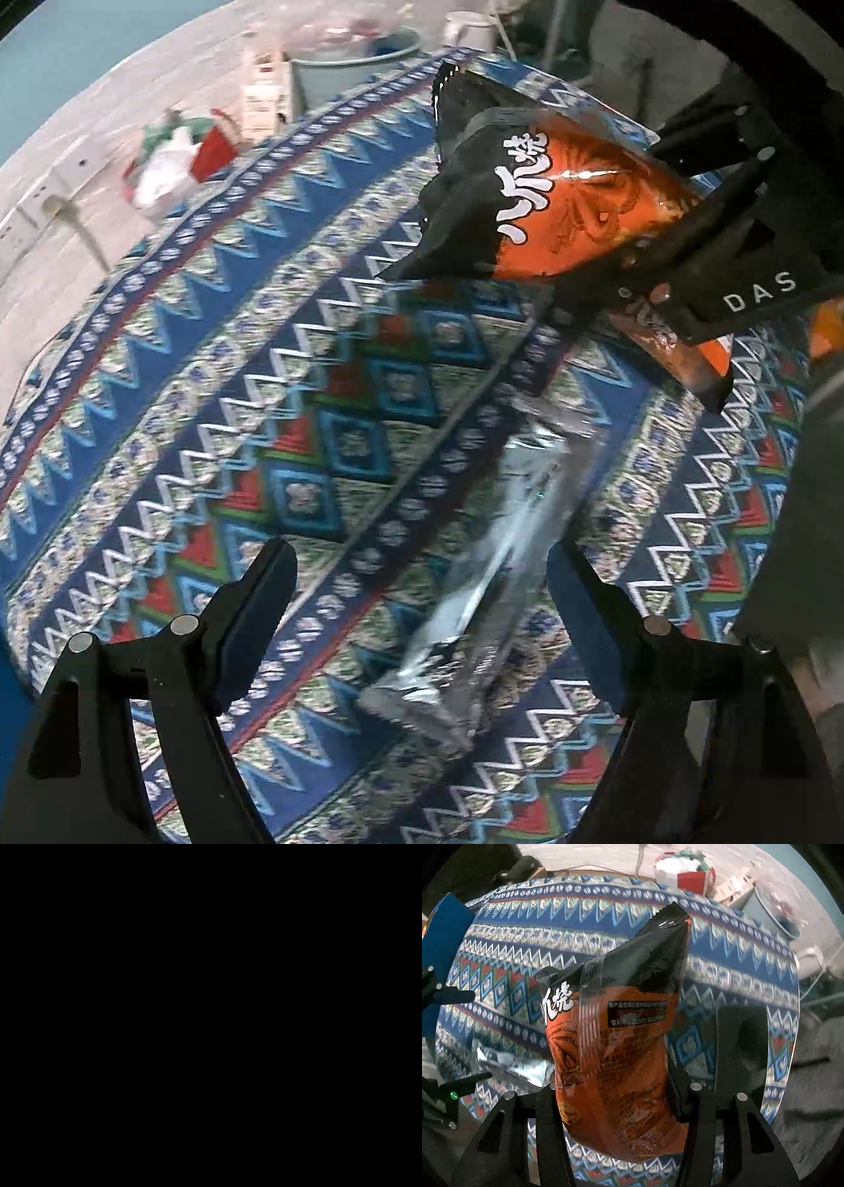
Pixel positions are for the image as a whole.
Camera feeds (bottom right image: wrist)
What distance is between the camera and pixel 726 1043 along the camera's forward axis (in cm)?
14.7

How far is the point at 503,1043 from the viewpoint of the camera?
0.538 feet

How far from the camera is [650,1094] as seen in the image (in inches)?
2.75

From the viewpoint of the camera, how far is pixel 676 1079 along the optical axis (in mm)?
76

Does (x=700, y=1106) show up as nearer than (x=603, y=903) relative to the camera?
Yes

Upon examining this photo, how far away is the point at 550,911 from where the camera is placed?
17.5cm

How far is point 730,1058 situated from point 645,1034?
0.134m

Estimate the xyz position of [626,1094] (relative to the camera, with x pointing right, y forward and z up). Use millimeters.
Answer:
(0, 63, -34)

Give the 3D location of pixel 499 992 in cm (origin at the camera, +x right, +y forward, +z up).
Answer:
(-17.6, 17.2, 3.0)

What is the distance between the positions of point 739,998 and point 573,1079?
0.186 meters

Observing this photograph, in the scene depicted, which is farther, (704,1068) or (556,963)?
(556,963)

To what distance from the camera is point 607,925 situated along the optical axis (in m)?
0.169

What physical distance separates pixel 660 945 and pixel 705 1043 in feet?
0.418

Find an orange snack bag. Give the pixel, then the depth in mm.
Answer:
[617, 1044], 61 mm

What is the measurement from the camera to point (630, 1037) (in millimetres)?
63

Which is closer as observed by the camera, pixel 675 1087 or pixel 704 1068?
pixel 675 1087

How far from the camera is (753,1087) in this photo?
0.428 feet

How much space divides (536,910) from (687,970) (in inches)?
8.89
